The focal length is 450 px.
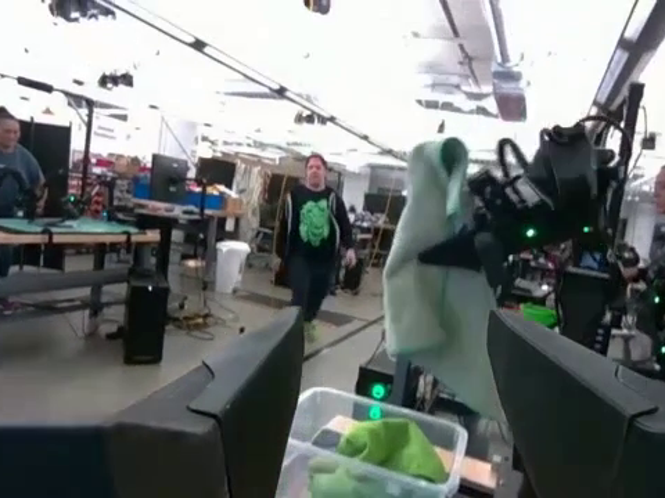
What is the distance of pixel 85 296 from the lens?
3888 mm

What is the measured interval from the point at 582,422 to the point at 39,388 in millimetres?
3367

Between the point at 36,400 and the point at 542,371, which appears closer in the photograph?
the point at 542,371

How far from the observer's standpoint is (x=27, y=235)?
2860 millimetres

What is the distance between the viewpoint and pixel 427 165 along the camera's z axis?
54.8 centimetres

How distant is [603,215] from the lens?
484 mm

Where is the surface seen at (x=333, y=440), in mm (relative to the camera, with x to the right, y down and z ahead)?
(2, 285, 663)

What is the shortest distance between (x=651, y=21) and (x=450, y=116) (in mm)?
3812

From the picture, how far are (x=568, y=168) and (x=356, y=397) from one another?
0.470 m

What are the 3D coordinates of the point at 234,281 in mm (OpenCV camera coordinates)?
(-1235, 417, 5813)

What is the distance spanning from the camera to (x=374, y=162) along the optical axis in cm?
622.4

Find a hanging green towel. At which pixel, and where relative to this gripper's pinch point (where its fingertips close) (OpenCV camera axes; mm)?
[434,277], offset (112, 16, 449)

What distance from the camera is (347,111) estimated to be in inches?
239.19

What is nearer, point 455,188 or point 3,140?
point 455,188

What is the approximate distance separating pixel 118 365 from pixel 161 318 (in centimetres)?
42.9

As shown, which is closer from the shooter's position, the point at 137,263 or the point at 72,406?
the point at 72,406

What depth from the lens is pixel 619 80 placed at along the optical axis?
8.578ft

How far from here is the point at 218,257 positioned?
5.741 metres
